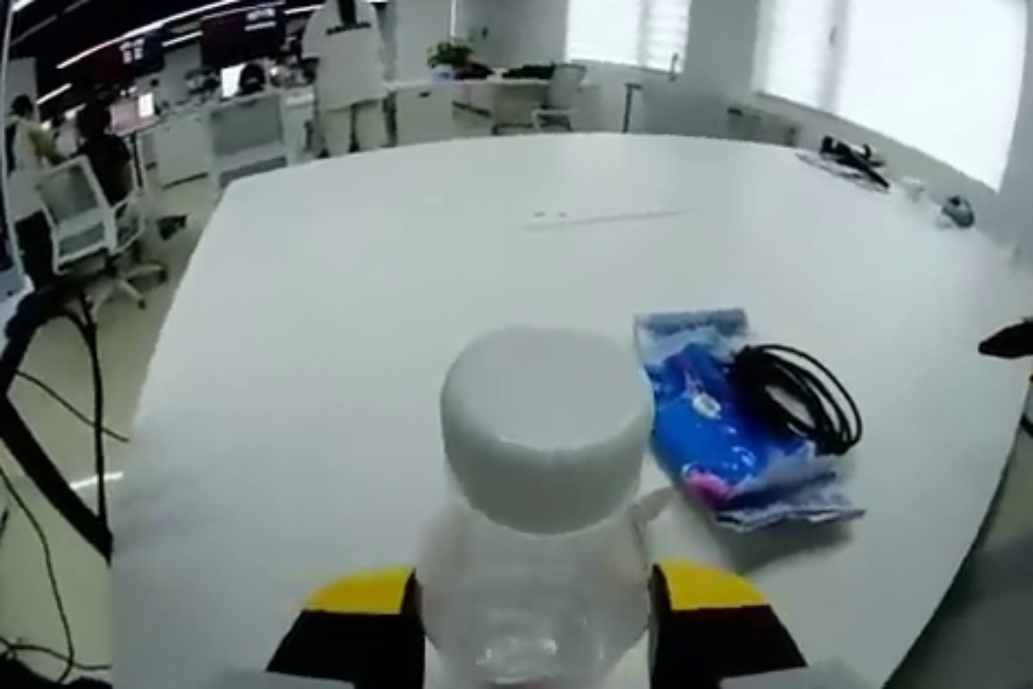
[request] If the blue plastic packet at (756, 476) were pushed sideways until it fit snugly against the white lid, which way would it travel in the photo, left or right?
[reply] Left
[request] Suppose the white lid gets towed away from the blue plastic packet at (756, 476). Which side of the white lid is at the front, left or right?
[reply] Left
